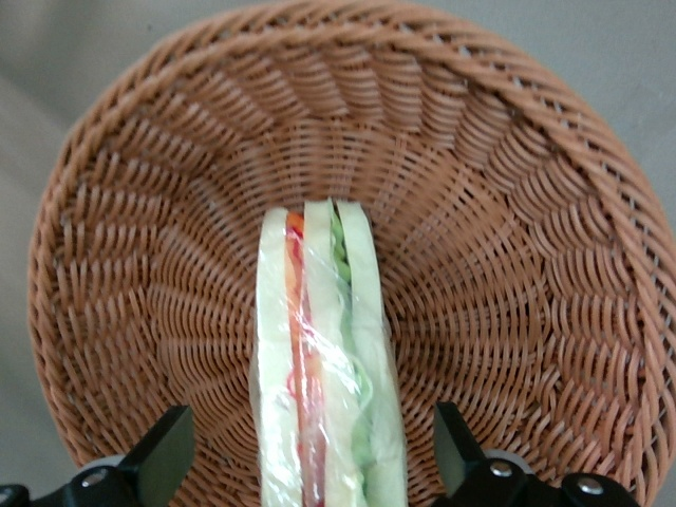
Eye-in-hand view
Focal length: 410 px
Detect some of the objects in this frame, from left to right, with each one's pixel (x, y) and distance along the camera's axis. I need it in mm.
wrapped sandwich: [324, 394], 143 mm
brown wicker basket: [527, 261], 197 mm

